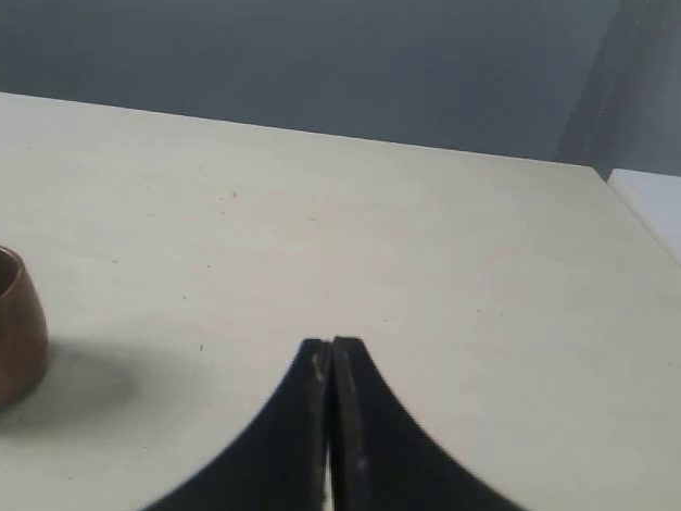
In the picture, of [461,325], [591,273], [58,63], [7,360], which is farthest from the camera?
[58,63]

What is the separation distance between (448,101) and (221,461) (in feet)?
3.041

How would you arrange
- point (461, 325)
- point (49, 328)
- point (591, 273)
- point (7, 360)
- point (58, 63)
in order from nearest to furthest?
point (7, 360)
point (49, 328)
point (461, 325)
point (591, 273)
point (58, 63)

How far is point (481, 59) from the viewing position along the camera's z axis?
88.9 centimetres

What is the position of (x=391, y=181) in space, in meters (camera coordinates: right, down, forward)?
(0.058, -0.084, 0.601)

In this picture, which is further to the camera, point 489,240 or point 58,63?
point 58,63

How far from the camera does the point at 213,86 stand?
0.879 meters

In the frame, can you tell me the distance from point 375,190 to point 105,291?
0.294 m

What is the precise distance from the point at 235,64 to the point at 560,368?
0.692 metres

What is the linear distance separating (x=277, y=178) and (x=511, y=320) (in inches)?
10.94

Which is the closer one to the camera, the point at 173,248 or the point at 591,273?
the point at 173,248

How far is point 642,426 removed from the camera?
1.194 ft

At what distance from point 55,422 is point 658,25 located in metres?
1.004

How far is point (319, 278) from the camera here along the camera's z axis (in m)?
0.441

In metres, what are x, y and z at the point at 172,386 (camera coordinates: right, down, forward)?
(-0.104, 0.081, 0.335)

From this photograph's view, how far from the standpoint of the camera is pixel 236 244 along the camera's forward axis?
0.464 m

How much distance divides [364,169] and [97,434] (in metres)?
0.403

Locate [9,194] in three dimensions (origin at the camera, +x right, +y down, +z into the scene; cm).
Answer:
(-29.6, -5.5, 47.9)

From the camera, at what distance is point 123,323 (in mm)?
372

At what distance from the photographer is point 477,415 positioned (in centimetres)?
35.1

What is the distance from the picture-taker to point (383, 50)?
866 mm

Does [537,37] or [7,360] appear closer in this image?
[7,360]

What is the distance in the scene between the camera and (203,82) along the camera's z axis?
0.874 m
